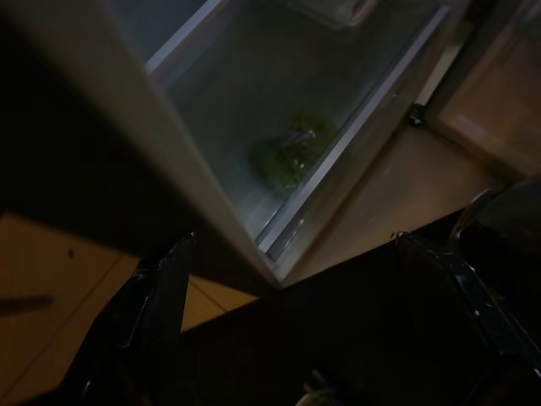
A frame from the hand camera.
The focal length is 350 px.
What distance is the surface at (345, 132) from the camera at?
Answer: around 52.1 centimeters
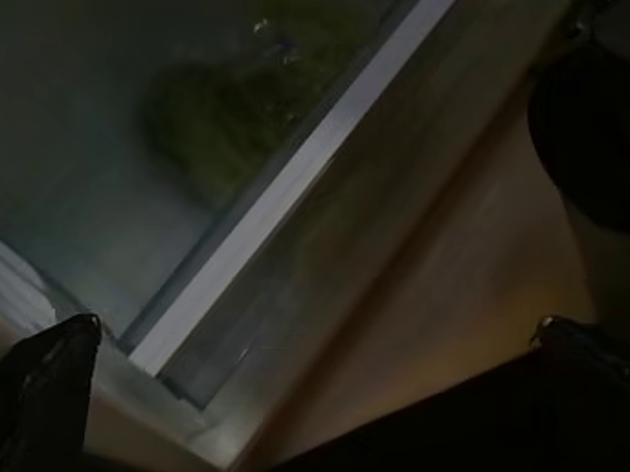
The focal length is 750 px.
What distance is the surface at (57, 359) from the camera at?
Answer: around 8.9 centimeters
